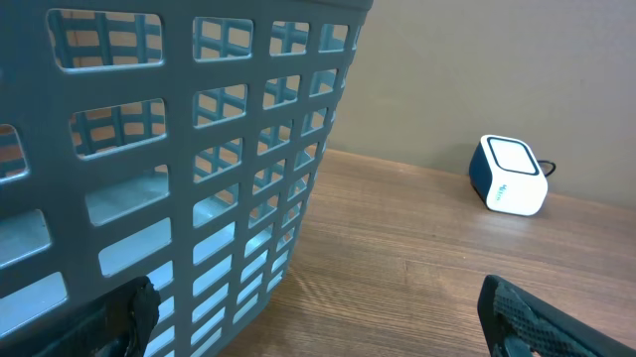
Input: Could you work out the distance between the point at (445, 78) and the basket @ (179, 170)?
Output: 55.0cm
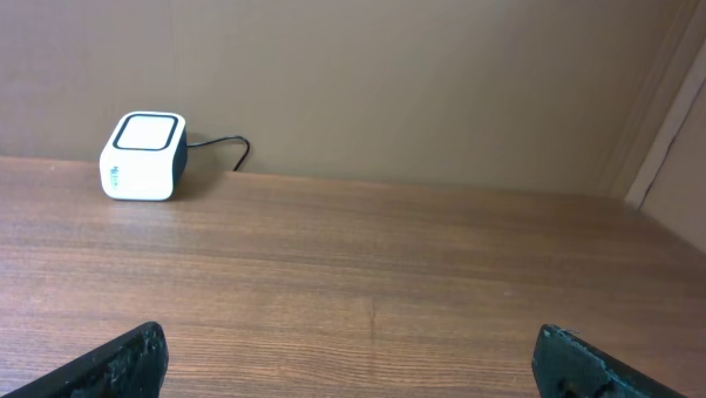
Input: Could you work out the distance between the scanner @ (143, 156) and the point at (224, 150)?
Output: 15.1cm
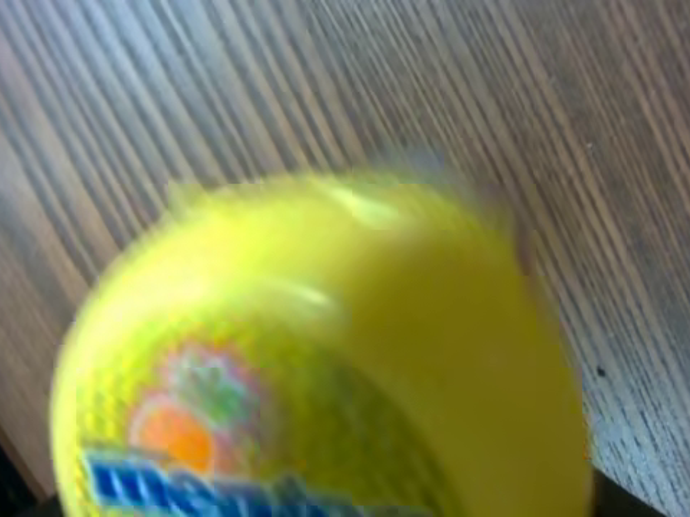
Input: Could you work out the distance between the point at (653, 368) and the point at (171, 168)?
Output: 14.4cm
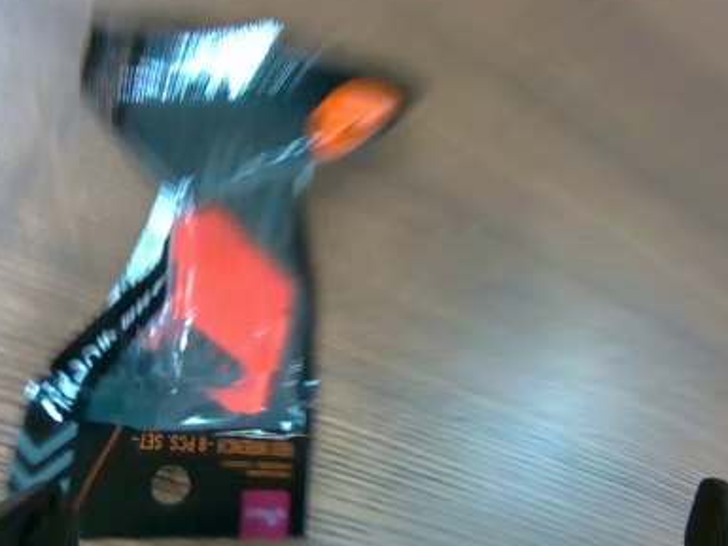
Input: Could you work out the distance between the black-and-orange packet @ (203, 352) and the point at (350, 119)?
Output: 7.9cm
